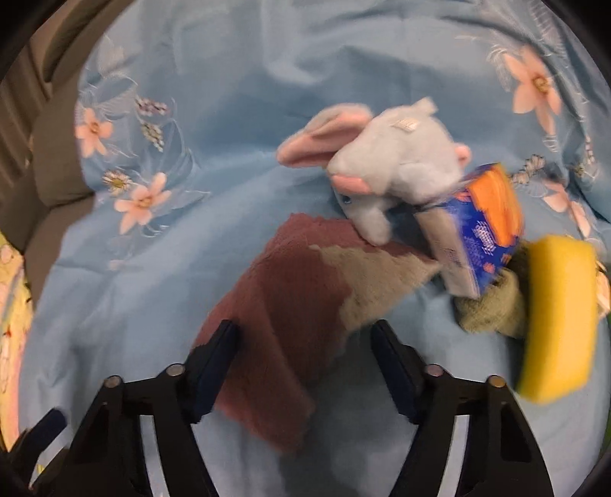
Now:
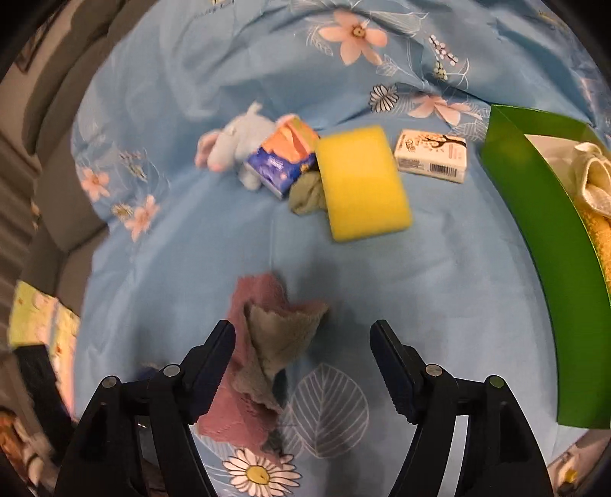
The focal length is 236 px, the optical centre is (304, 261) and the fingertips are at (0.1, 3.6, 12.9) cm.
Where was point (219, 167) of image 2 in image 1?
[360, 185]
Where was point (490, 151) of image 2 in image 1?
out of view
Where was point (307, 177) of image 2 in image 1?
[509, 279]
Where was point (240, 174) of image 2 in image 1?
[354, 204]
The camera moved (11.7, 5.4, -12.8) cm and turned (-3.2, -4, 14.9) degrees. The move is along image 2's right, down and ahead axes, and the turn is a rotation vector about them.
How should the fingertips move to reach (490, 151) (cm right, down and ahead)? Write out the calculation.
In image 1: out of view, so can't triangulate
Depth ~ 15.8 cm
Right of the camera ~ 18.3 cm
Down from the camera ~ -10.8 cm
Offset = (right, down, depth) - fingertips = (18.3, -10.8, 15.8) - (0.1, 3.6, 12.9) = (18.2, -14.4, 2.9) cm
Between the fingers? no
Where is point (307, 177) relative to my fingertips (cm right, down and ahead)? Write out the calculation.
In image 1: (509, 279)
Lens distortion: too large to triangulate
Depth ~ 21.5 cm
Right of the camera ~ 0.4 cm
Down from the camera ~ -8.0 cm
Offset = (right, down, depth) - fingertips = (0.4, -8.0, 21.5) - (0.1, 3.6, 12.9) = (0.3, -11.6, 8.6) cm
Between the fingers? no
